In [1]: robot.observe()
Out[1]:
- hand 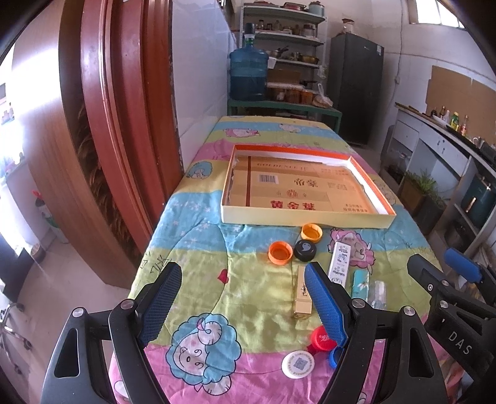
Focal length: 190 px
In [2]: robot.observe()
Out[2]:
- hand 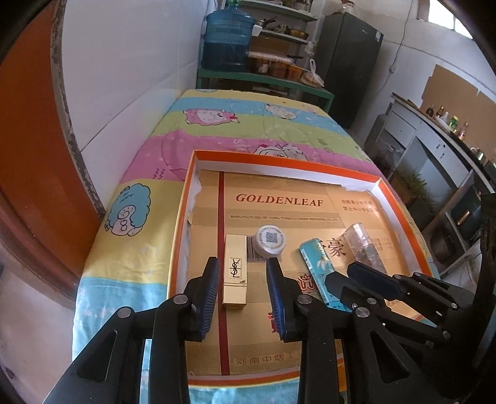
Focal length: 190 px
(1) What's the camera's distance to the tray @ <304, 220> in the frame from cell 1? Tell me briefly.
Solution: About 10.6 inches from the camera.
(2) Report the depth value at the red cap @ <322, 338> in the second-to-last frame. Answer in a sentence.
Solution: It's 5.8 inches away.
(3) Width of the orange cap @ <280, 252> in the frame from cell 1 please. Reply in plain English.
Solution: The orange cap @ <280, 252> in the frame from cell 1: about 1.3 inches.
